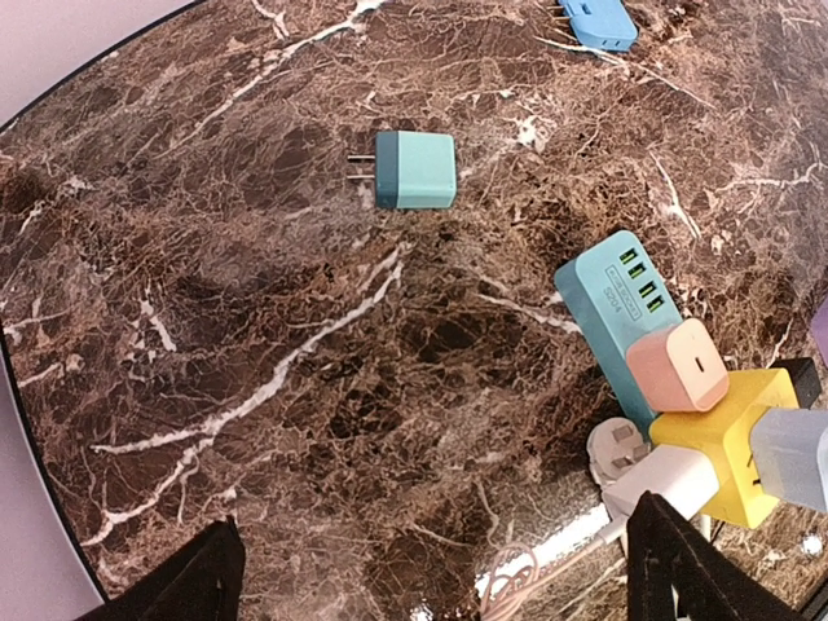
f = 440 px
Q: Name the side of the pale blue adapter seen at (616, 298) where the teal plug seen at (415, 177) is, left or right. Return JSON.
A: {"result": "left"}
Q: After a quarter turn clockwise of the image, which of the yellow socket cube seen at (717, 432) or the pale blue adapter lies closer to the right edge? Return JSON.
A: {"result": "the pale blue adapter"}
Q: Which border of the image, right or left, is farther from the pale blue adapter? Return JSON.
A: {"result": "left"}
Q: For someone facing the lens head-on, which arm, right or left, could reach the yellow socket cube seen at (717, 432) without crossing their body? Return JSON.
A: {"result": "left"}
Q: If the yellow socket cube seen at (717, 432) started tipping sideways toward the teal plug, which side of the yellow socket cube seen at (717, 432), left or right as the camera sees it, would need a brace? Return JSON.
A: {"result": "left"}
